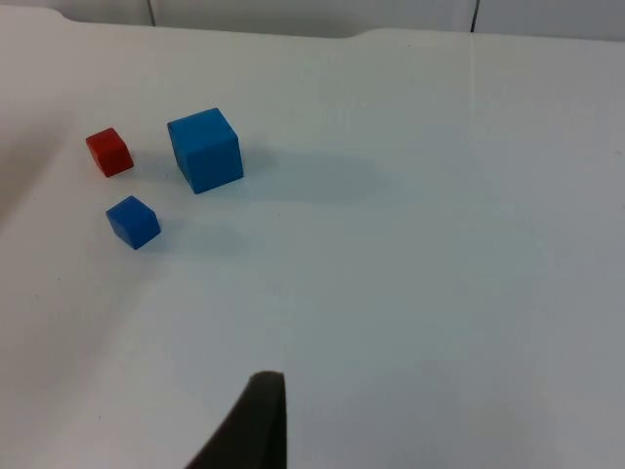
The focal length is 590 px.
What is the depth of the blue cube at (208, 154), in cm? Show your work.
Actual size ≈ 6.7 cm
Edges: (195, 114), (219, 186)
Apparent size = √((219 - 195)² + (186 - 114)²) = 76 px
Distance = focal length · actual size / apparent size = 590 · 6.7 / 76 = 52.0 cm
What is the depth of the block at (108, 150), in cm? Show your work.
Actual size ≈ 4.0 cm
Edges: (100, 132), (119, 171)
Apparent size = √((119 - 100)² + (171 - 132)²) = 43 px
Distance = focal length · actual size / apparent size = 590 · 4.0 / 43 = 54.9 cm
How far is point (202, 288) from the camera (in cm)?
47.9
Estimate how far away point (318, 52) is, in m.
0.71
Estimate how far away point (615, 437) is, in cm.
39.4
